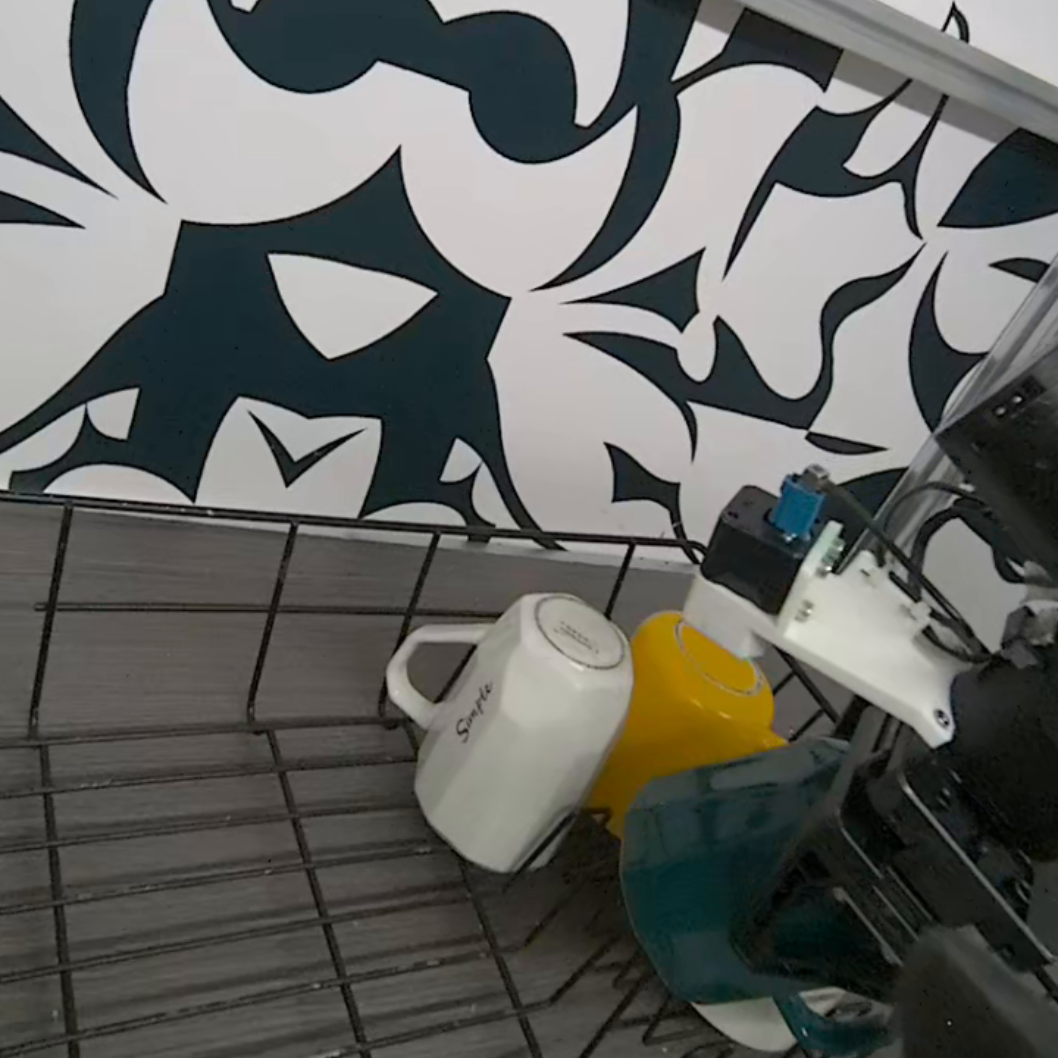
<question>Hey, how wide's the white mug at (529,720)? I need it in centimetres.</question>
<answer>I'd estimate 11.0 centimetres.</answer>
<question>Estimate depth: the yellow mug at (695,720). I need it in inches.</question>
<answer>That's 19.3 inches.</answer>
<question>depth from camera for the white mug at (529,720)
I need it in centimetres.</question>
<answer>Roughly 45.2 centimetres.</answer>
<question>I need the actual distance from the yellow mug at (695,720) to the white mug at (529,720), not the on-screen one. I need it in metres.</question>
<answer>0.096 metres</answer>
